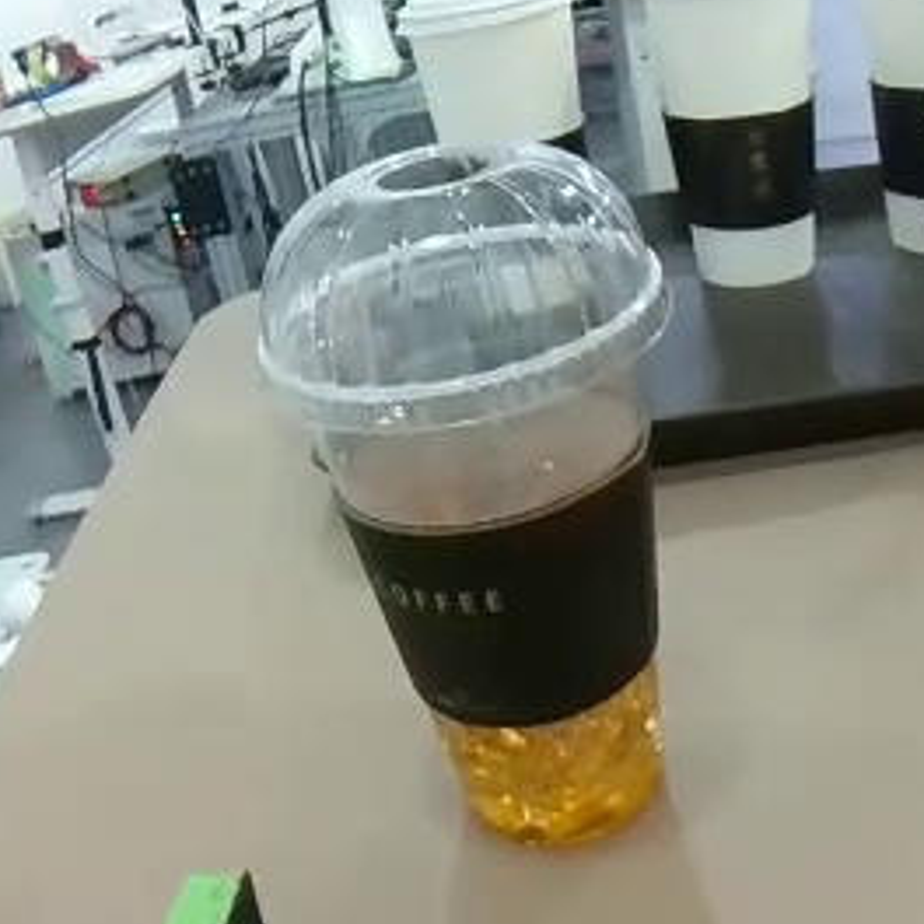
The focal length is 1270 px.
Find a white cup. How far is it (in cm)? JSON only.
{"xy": [726, 5], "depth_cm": 55.0}
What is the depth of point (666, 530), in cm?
46.4
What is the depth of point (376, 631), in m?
0.434
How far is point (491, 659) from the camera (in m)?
0.291
